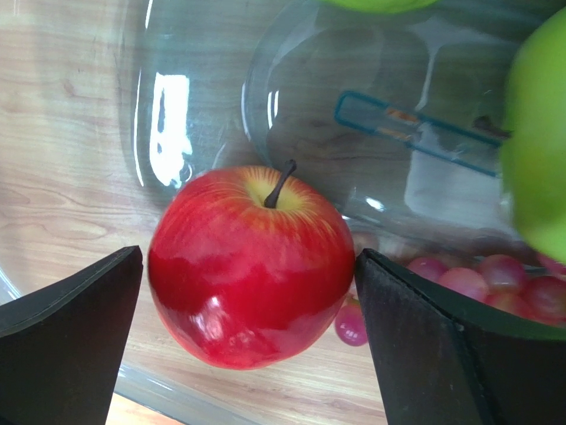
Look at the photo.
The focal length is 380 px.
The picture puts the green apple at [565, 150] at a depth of 101 millimeters.
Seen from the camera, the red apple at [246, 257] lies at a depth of 120 millimeters.
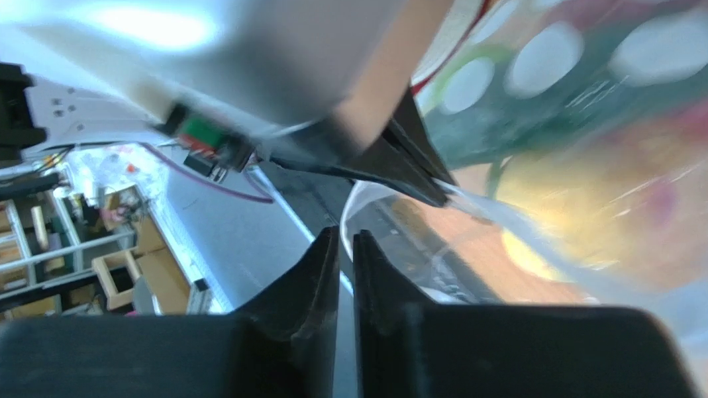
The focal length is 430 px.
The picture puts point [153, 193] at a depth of 1107 millimeters.
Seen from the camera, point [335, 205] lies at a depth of 565 millimeters.
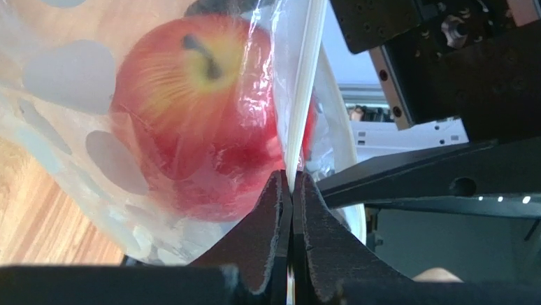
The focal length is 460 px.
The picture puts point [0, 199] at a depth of 315 millimeters.
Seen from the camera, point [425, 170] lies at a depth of 173 millimeters.
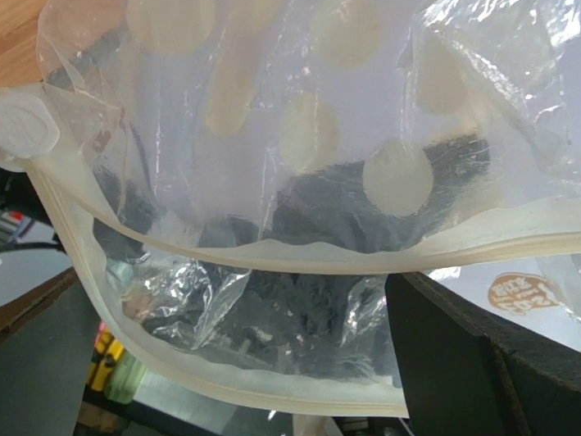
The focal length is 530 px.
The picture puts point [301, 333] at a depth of 150 millimeters.
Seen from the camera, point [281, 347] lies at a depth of 150 millimeters.
